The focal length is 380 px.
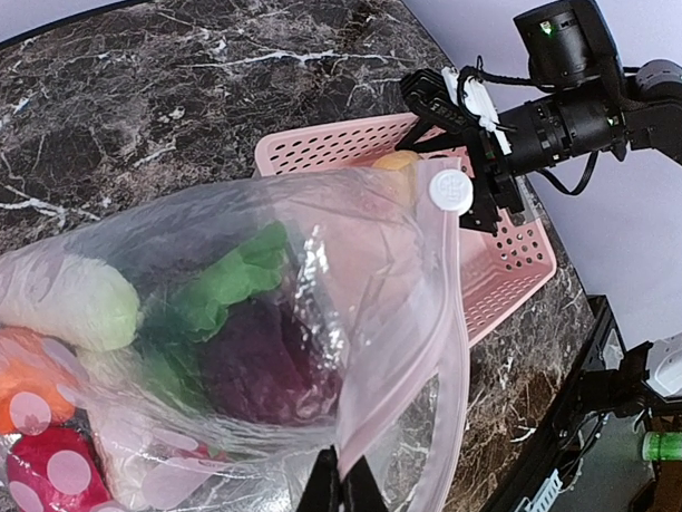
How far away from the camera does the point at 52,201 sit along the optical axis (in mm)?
248

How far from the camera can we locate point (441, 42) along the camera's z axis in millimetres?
612

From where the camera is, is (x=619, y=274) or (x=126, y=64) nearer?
(x=126, y=64)

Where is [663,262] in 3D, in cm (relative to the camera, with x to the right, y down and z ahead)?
(55.3, 0.9, 49.3)

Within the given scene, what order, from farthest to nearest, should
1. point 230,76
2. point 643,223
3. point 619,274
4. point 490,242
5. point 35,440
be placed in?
point 619,274 → point 643,223 → point 490,242 → point 230,76 → point 35,440

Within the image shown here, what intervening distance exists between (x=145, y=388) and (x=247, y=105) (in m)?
0.279

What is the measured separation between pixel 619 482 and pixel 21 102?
3.440 ft

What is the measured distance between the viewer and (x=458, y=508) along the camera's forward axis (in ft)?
1.132

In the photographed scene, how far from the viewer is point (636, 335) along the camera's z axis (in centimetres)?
58.4

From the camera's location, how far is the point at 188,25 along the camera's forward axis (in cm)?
35.0

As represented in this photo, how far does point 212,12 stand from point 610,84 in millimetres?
413

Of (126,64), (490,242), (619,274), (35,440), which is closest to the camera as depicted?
(35,440)

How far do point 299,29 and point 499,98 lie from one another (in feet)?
1.229

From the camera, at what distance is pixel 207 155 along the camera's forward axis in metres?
0.324

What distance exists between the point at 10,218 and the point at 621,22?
764 mm

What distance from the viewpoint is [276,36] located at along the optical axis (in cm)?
40.2

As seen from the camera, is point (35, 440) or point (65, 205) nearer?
point (35, 440)

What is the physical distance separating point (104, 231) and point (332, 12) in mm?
418

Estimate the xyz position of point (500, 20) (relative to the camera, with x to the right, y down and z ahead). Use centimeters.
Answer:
(26.7, -39.0, 51.5)

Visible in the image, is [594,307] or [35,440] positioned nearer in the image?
[35,440]

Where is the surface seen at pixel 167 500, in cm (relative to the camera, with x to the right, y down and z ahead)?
(-12.0, 17.1, 21.0)

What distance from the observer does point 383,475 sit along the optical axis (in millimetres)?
318

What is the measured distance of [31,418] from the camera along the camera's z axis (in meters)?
0.161
